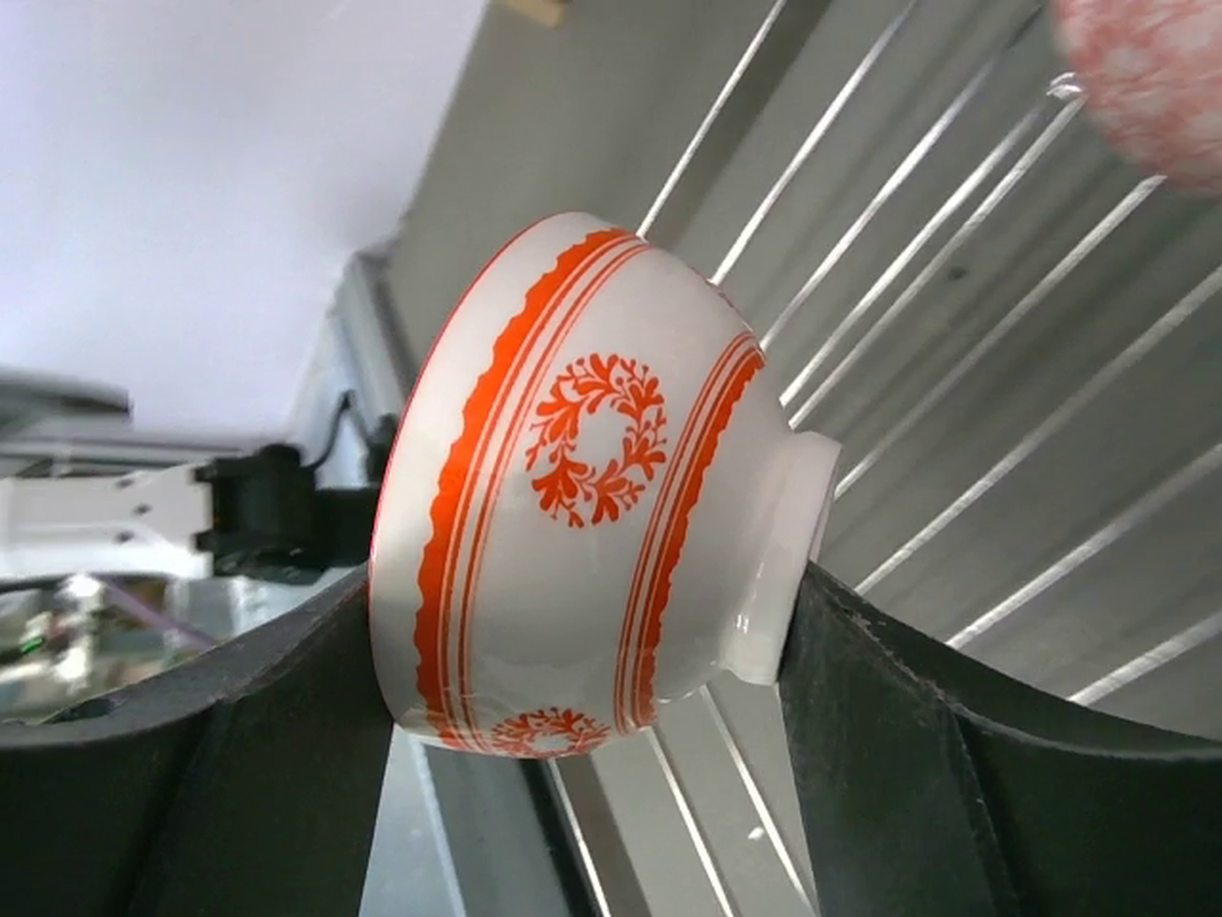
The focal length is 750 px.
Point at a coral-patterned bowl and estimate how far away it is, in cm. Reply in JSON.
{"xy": [600, 514], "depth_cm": 11.1}
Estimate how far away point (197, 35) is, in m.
0.564
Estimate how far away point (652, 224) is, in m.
0.379
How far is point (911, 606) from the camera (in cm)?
25.8
